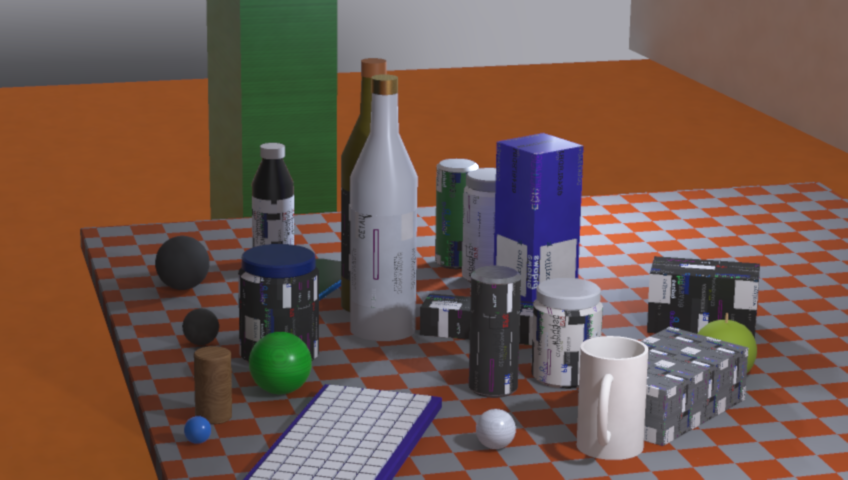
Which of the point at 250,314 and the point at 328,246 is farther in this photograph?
the point at 328,246

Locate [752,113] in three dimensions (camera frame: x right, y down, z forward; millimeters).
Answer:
(1044, -402, 6328)

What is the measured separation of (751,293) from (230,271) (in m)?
0.664

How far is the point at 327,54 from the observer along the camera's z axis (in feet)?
10.883

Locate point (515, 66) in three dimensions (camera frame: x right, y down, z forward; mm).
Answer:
(319, -605, 6941)

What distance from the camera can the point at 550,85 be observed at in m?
6.667

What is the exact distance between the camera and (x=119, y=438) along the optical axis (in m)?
3.776

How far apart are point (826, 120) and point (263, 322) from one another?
4.066 meters

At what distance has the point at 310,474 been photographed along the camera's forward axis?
74.41 inches

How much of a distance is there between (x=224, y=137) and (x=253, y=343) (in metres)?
1.354

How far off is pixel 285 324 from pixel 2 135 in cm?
393.9

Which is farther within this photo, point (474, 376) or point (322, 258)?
point (322, 258)

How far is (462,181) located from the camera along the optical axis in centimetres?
250.4

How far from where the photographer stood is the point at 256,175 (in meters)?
2.504

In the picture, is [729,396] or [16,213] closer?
[729,396]

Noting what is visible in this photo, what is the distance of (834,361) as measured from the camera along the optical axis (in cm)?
224.5

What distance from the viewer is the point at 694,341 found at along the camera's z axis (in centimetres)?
212.6
